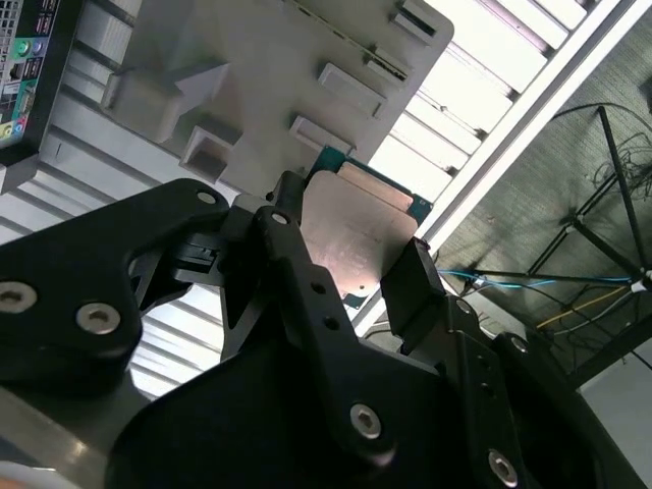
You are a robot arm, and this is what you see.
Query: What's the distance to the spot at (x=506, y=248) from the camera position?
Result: 52.8 inches
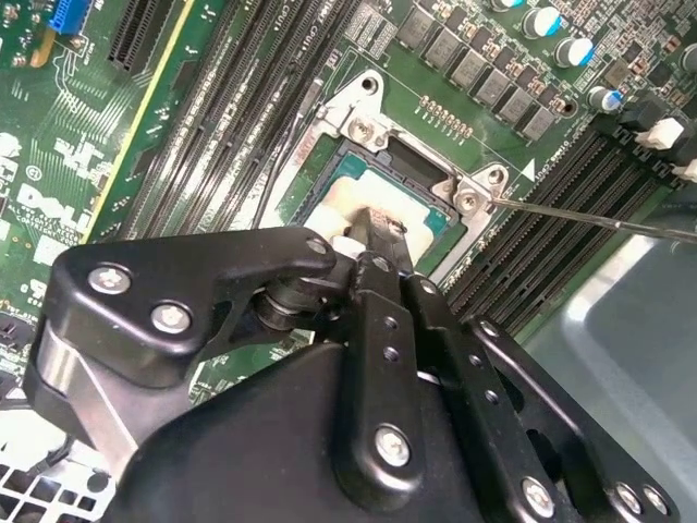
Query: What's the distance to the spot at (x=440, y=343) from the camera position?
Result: 3.9 inches
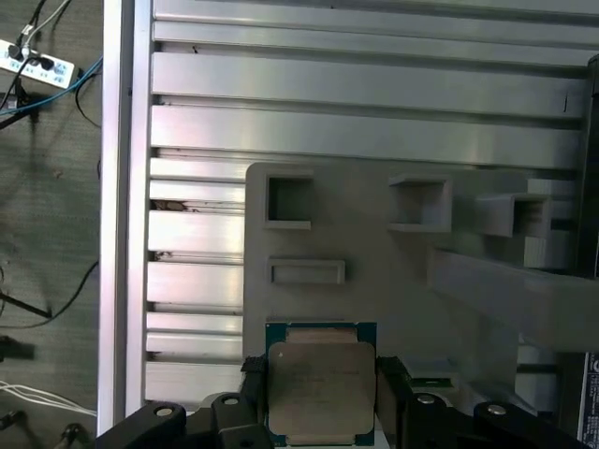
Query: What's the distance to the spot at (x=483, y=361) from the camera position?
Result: 11.5 inches
